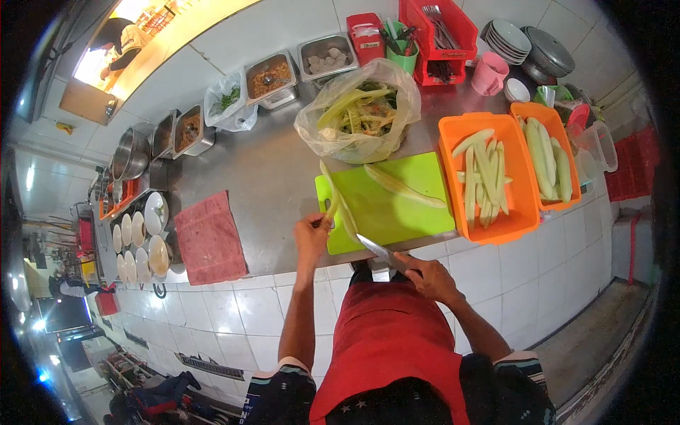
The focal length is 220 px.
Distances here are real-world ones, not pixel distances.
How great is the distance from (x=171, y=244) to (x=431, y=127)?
1.045 metres

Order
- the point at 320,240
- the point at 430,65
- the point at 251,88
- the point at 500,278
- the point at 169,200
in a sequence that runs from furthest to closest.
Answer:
the point at 500,278
the point at 169,200
the point at 251,88
the point at 430,65
the point at 320,240

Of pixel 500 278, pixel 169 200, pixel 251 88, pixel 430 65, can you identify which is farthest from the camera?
pixel 500 278

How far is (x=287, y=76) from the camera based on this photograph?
22.35 inches

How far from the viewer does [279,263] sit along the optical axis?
0.572 metres

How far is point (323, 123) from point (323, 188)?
166 millimetres

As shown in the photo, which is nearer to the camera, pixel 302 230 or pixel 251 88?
pixel 302 230

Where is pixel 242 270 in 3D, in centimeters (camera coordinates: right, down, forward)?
(-27.9, 16.9, 59.5)

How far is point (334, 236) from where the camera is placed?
1.750 feet

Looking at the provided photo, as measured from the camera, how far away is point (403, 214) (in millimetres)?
513

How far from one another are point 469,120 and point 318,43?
1.683 feet

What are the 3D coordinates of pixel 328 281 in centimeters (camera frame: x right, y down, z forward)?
(-4.7, 44.7, 139.0)

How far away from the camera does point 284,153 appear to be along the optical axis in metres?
0.608

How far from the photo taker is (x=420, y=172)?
51.0 cm

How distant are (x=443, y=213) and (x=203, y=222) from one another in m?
0.717

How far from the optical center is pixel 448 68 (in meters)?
0.473

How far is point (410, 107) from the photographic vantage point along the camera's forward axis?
352 millimetres

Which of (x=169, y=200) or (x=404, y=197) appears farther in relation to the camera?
(x=169, y=200)

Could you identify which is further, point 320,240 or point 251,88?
point 251,88

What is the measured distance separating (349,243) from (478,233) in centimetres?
33.7

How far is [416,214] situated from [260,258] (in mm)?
433

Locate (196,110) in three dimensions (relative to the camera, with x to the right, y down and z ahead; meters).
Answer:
(-0.505, -0.375, 0.610)

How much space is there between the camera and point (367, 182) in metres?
0.526
